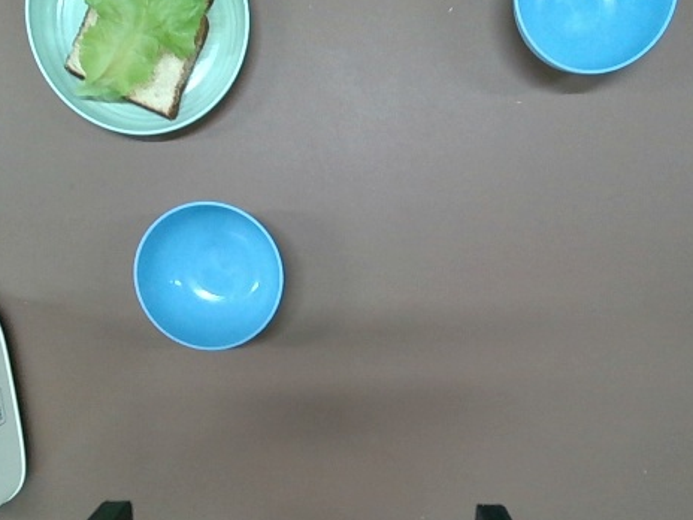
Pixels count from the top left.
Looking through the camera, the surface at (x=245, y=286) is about 56.0 cm away.
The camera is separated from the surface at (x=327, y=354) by 57.9 cm.
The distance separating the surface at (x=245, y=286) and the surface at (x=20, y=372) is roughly 25.7 cm.
